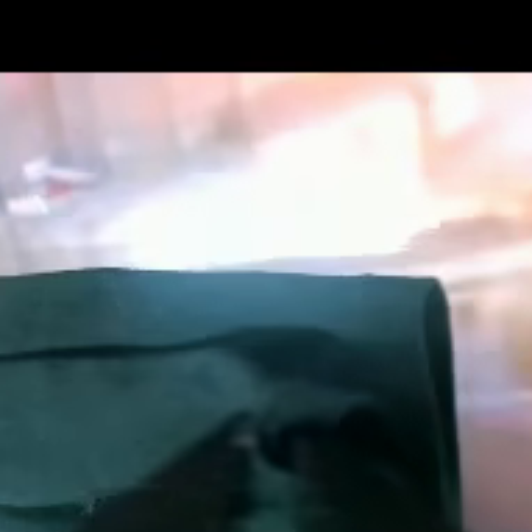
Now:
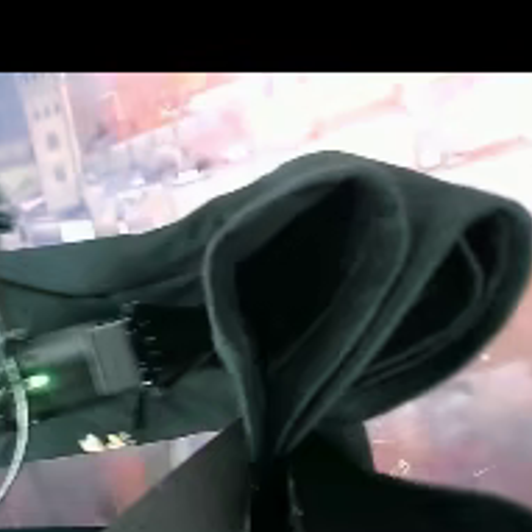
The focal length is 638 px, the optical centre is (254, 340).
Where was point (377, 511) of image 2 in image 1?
on the gripper
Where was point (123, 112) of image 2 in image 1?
out of view
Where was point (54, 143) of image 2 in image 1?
out of view
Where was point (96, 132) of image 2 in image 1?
out of view
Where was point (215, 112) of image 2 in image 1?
out of view
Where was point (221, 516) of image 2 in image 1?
on the gripper
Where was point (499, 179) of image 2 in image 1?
out of view
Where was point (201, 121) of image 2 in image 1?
out of view
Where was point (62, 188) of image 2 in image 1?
out of view
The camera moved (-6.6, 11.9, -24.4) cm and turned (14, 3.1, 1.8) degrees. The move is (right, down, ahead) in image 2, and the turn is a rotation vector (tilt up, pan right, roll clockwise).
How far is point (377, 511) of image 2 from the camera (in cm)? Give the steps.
Same point in image 1: it moves with the camera, so can't triangulate
Depth: about 10.9 cm
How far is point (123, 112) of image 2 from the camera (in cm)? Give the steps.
Same point in image 1: out of view, so can't triangulate
Depth: about 50.3 cm
